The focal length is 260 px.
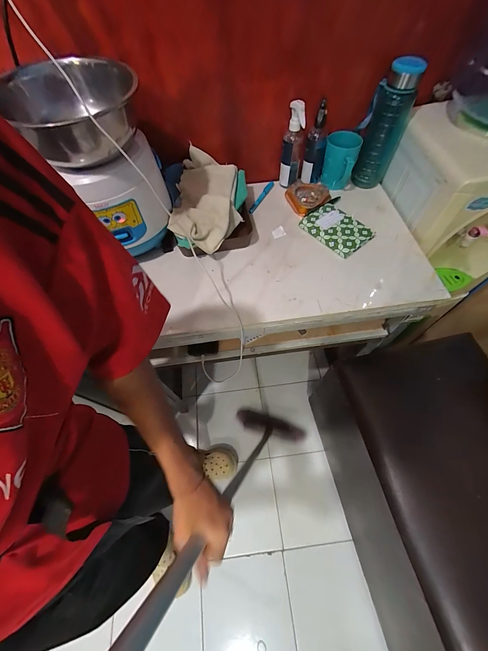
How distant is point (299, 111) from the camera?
57.6 centimetres

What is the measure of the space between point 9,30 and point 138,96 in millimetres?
266

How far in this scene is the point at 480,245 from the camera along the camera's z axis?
0.692 metres

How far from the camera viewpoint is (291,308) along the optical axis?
21.30 inches

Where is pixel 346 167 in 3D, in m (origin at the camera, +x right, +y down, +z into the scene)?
(0.255, -0.393, 0.637)

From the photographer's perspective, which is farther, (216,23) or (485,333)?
(485,333)

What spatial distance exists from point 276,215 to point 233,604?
126.6 cm

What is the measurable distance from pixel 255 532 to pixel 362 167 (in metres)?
1.261

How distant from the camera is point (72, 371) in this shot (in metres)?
0.223

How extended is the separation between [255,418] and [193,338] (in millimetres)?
702

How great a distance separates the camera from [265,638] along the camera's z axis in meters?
0.831

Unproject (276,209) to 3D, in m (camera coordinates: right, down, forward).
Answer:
(0.089, -0.314, 0.699)

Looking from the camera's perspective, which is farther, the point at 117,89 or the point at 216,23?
the point at 216,23

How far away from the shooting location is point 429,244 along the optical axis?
2.017ft

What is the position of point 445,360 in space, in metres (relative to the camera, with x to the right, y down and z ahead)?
(0.533, 0.094, 0.678)

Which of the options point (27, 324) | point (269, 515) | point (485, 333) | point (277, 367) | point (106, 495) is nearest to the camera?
point (27, 324)

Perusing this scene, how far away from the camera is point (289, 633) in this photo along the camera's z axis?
2.723 ft

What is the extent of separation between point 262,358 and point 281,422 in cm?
29.6

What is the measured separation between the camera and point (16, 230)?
6.08 inches

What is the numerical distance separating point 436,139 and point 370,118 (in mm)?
157

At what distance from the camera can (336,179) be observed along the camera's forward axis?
67.7cm

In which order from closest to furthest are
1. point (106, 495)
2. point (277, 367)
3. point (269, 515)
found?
point (106, 495), point (269, 515), point (277, 367)

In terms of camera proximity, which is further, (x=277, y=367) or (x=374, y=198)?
(x=277, y=367)
